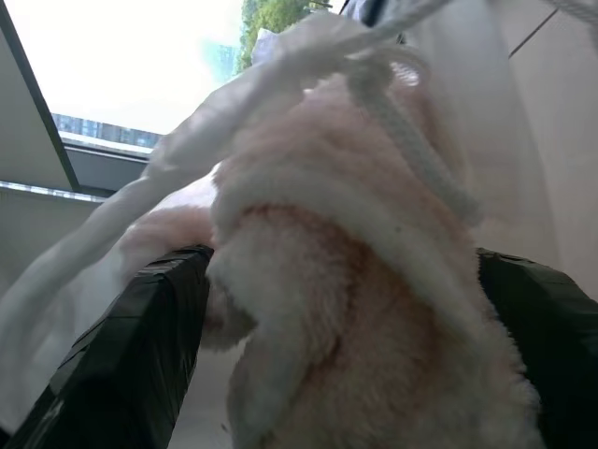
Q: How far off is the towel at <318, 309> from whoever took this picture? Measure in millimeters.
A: 62 mm
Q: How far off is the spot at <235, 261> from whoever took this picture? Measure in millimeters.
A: 67 mm
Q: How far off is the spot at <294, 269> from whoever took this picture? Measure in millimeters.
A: 62 mm
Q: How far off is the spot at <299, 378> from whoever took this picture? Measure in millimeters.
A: 62 mm
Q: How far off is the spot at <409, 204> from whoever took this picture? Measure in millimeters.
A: 66 mm
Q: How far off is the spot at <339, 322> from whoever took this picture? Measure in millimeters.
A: 62 mm
